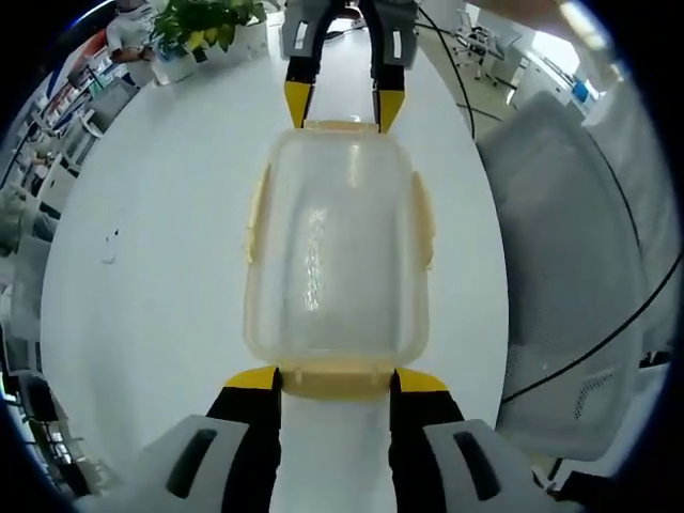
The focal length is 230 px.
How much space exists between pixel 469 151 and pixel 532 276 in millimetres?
206

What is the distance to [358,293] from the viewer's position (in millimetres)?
181

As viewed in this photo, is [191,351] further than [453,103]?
No

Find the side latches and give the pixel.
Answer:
(422, 218)

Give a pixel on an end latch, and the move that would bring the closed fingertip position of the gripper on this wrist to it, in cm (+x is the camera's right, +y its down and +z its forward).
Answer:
[337,375], offset (0.1, 0.6, -2.0)

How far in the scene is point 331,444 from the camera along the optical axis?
0.570ft

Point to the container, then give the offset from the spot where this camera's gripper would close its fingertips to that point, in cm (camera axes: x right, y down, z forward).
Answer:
(337, 251), offset (0.0, -6.1, 6.7)

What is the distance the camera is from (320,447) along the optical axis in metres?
0.172

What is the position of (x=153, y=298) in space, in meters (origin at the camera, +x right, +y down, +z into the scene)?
(-0.245, 0.046, 0.219)

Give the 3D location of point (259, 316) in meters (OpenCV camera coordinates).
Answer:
(-0.080, 0.053, 0.211)

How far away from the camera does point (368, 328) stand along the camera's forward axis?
175 mm

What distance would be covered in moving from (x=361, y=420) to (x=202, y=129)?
0.504 m

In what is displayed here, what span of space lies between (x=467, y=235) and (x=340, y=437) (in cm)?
26.2

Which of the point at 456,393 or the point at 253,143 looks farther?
the point at 253,143

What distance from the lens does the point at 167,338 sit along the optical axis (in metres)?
0.205

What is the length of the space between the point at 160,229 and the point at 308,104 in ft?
0.876

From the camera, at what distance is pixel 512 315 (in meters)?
0.223

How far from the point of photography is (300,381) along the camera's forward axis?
4.12 inches

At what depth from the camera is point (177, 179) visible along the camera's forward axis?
0.273 meters
